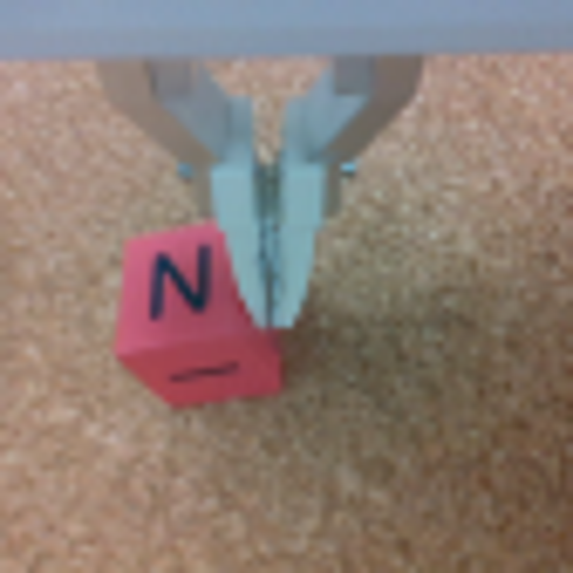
Can you tell how far the surface at (x=71, y=78) is from the camera (centimetres)? Answer in a sentence.
Answer: That's 28.4 cm.
From where this photo was taken, how far away is the surface at (x=515, y=160) (centimetres)? Tell me briefly.
Answer: Depth: 21.4 cm.
How far away does the surface at (x=296, y=412) sit from the point where this was shot (centimetres)? Tell me briefly.
Answer: 19.1 cm, roughly.
Which one is less deep in the scene, the surface at (x=296, y=399) or the surface at (x=85, y=160)? Tell me briefly.
Answer: Closer: the surface at (x=296, y=399)
Check whether the distance from the camera to the surface at (x=160, y=487) is below 40 cm. Yes or no?
Answer: yes
